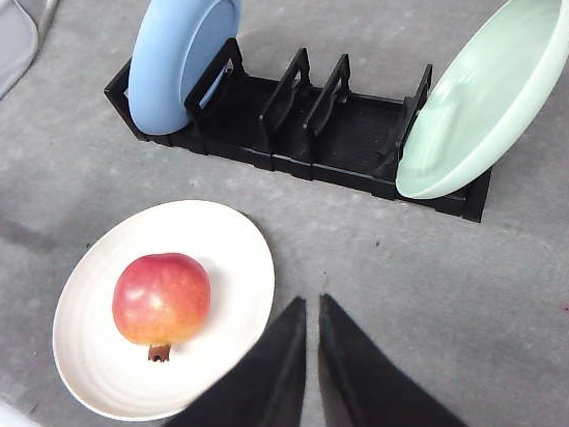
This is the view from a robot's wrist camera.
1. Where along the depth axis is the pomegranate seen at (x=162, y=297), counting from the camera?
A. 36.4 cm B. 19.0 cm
A
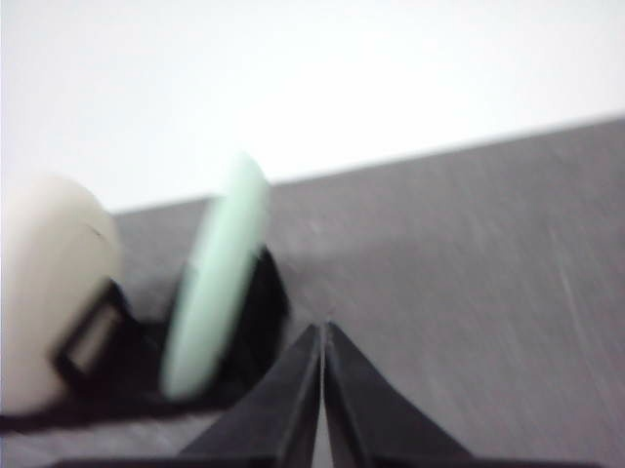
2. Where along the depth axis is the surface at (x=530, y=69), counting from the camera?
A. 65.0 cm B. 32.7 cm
A
